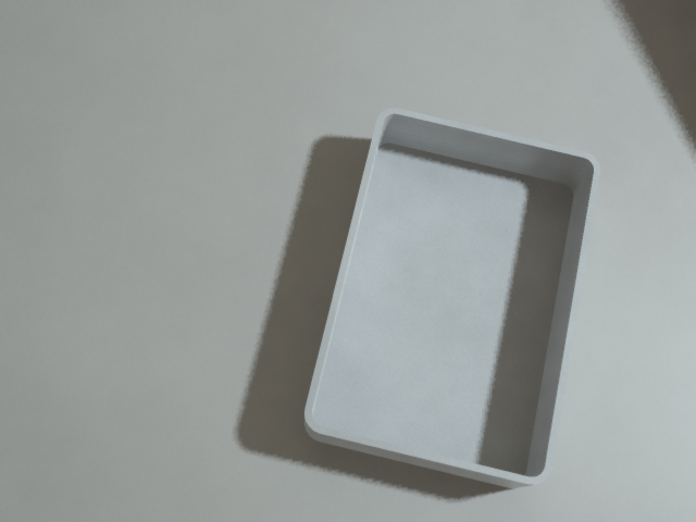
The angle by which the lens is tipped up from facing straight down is 17°.
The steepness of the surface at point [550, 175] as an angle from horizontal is 88°.
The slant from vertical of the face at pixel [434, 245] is 90°.
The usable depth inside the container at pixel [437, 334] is 2.7 cm.
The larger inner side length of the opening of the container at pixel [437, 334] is 12.2 cm.
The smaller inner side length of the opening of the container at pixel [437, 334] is 8.3 cm.
